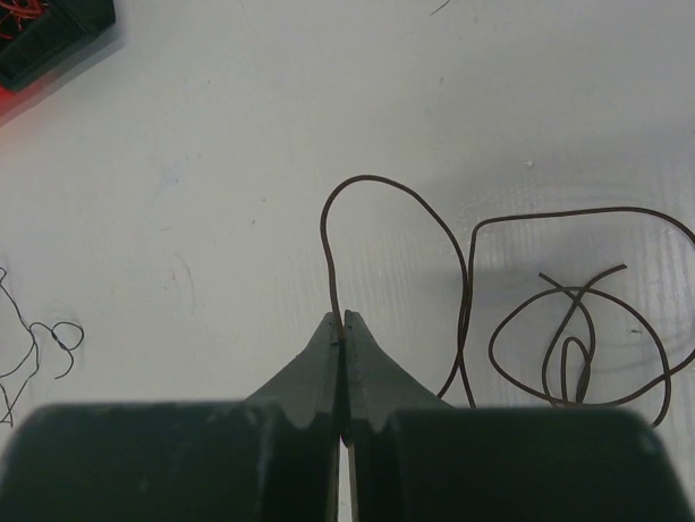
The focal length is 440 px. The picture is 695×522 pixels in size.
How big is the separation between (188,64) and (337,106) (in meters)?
0.129

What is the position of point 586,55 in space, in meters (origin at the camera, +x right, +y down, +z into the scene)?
(0.102, -0.087, 0.188)

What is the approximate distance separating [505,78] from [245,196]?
16.5 cm

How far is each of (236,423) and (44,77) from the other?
0.481 meters

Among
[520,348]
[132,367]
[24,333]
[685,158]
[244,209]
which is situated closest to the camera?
[685,158]

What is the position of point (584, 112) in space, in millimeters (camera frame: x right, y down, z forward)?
(101, -63, 189)

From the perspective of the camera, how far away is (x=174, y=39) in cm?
31.3

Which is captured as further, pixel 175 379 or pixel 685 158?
pixel 175 379

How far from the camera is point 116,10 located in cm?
34.2

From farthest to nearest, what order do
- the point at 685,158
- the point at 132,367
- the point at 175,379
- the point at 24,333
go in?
the point at 24,333 → the point at 132,367 → the point at 175,379 → the point at 685,158

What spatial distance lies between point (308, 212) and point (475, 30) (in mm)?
127

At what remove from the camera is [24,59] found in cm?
34.7

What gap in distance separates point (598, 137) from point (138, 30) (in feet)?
1.059

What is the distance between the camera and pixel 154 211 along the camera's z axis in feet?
1.081

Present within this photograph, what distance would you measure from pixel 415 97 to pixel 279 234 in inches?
4.40

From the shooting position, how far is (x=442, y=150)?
22.0 cm

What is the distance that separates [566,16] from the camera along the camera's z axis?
0.628ft

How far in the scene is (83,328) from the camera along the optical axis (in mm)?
383

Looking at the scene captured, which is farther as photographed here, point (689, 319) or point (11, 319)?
point (11, 319)

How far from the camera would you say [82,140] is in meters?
0.372

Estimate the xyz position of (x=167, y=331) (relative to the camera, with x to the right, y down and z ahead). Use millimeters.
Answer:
(-135, 53, 328)

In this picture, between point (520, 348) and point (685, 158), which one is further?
point (520, 348)

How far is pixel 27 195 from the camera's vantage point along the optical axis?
0.422 metres
